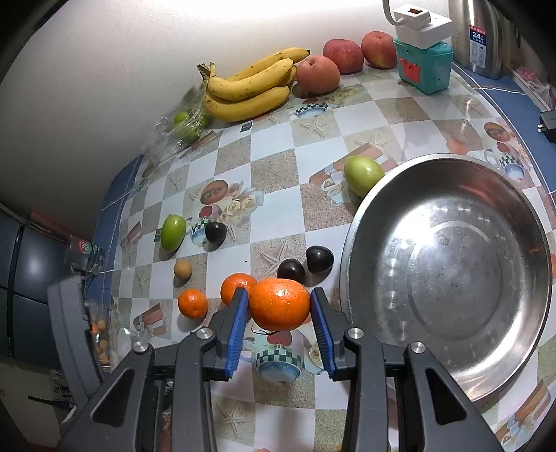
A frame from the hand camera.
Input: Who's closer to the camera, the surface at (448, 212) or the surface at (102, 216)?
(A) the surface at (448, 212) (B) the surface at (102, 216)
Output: A
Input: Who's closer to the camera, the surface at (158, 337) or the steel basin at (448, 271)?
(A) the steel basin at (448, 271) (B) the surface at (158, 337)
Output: A
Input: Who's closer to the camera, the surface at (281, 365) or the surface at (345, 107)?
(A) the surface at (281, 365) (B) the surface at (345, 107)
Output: A
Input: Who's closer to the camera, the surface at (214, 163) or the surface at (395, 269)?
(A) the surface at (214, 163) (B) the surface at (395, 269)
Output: B
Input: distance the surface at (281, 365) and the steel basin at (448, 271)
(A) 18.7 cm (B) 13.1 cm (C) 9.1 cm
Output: A
